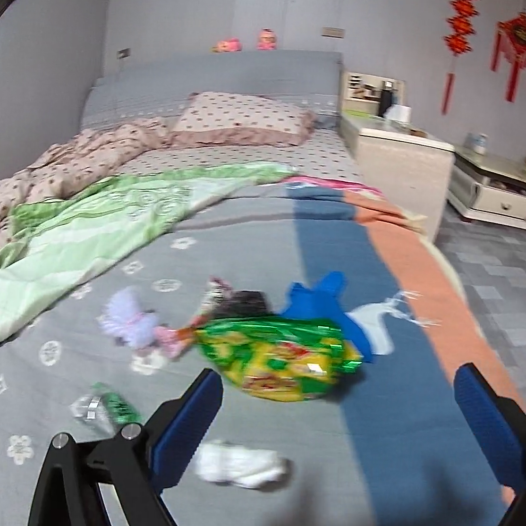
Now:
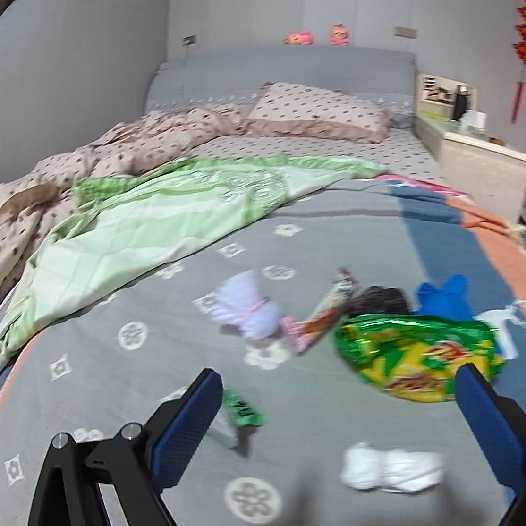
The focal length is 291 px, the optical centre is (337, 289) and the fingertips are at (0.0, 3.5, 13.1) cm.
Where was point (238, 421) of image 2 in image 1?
[117, 420]
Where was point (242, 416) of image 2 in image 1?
[121, 415]
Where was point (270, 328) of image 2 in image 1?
[147, 337]
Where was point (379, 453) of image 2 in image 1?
[223, 449]
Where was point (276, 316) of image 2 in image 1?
[152, 326]
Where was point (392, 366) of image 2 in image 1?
[244, 367]
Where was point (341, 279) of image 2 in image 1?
[213, 287]
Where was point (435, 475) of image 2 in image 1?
[270, 472]
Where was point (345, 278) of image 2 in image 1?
[218, 286]
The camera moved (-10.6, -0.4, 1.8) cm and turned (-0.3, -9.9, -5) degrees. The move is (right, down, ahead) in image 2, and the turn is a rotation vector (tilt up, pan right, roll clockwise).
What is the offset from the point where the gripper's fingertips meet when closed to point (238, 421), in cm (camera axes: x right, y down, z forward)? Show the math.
Match in image 1: (117, 420)
Lens distortion: too large to triangulate
Depth by eye ≈ 22.5 cm
Right of the camera ≈ -8.6 cm
Down from the camera ≈ 11.6 cm
Offset = (right, down, depth) - fingertips = (-8.6, 11.6, 22.5) - (0.0, 3.5, 13.1) = (-8.6, 8.1, 9.4) cm
Between the fingers? no
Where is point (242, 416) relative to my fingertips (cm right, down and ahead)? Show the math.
Match in image 1: (121, 415)
Lens distortion: too large to triangulate
Depth by eye ≈ 23.1 cm
Right of the camera ≈ -8.4 cm
Down from the camera ≈ 11.3 cm
Offset = (right, down, depth) - fingertips = (-8.4, 11.3, 23.1) - (0.0, 3.5, 13.1) = (-8.4, 7.8, 10.0) cm
Between the fingers? no
